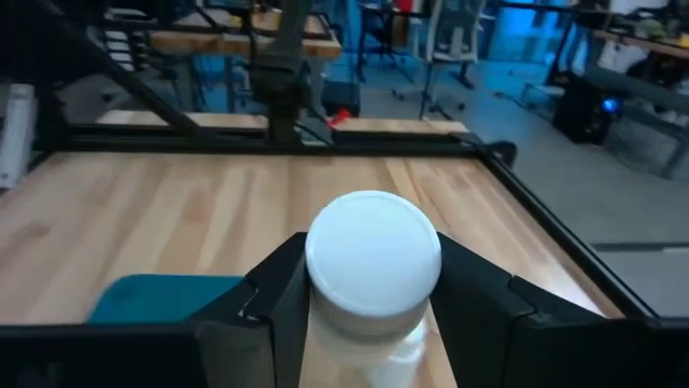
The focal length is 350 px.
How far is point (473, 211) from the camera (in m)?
0.507
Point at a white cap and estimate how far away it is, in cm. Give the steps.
Position in the image: (371, 251)
Edge pixels: (306, 241), (439, 270)
Span in the image = sqrt((439 - 306)^2 + (270 - 241)^2) = 136 px
Actual span: about 3.5 cm
Distance = focal length * actual span / span in the image = 350 * 3.5 / 136 = 9.0 cm
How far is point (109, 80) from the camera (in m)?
0.548
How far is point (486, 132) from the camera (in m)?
3.127
